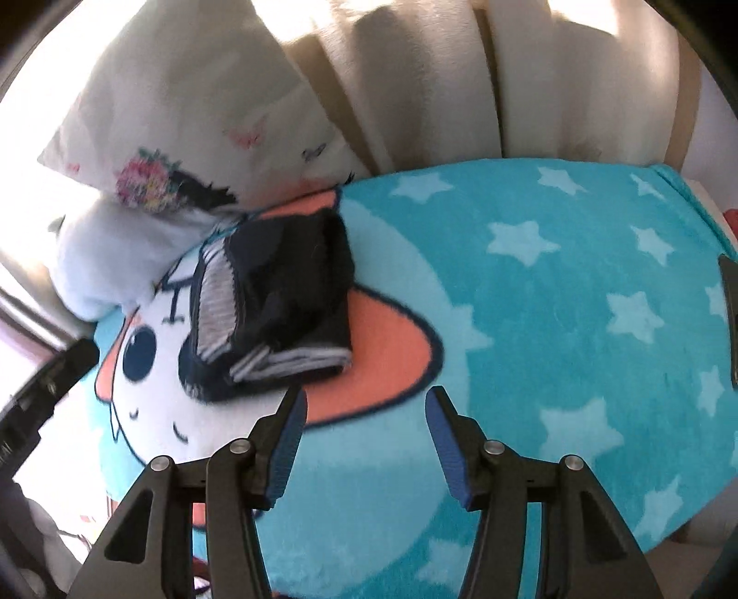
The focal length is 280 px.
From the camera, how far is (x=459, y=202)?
0.795ft

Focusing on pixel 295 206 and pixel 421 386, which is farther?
pixel 295 206

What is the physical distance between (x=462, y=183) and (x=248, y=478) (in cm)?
29.2

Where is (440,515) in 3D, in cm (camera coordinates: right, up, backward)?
(4.7, -12.2, -13.9)

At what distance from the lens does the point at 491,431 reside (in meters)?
0.154

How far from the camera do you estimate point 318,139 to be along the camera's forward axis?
243 millimetres

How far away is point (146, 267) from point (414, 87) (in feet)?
1.358

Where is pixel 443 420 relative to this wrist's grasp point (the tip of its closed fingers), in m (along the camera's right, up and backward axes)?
(0.026, 0.000, 0.037)

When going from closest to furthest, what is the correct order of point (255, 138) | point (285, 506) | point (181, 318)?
point (285, 506), point (255, 138), point (181, 318)

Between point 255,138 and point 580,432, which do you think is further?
point 255,138

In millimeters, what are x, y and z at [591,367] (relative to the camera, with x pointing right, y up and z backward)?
(155, -34, -147)

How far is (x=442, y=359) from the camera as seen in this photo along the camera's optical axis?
0.188 metres

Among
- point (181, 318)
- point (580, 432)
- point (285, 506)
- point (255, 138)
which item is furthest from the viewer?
point (181, 318)

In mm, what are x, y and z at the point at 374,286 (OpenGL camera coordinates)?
(8, 25, -230)

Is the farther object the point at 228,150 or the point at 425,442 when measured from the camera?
the point at 228,150

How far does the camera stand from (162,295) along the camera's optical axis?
33.7 cm

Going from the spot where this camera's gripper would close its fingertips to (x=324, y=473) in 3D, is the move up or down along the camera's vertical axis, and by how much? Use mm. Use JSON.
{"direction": "down", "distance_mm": 71}

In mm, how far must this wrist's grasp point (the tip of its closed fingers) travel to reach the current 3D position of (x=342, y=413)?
70

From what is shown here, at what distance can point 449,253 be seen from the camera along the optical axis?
0.223 metres

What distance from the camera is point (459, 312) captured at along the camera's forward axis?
19.9cm

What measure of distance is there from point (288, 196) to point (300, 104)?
0.122 meters

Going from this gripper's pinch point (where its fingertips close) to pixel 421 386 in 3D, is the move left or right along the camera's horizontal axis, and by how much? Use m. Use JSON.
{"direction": "right", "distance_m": 0.037}

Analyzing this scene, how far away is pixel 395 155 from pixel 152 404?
409 mm

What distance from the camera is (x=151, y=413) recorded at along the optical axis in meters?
0.246

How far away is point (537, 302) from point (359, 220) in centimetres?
17.8

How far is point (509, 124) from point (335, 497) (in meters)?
0.394

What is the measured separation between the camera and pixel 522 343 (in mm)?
173
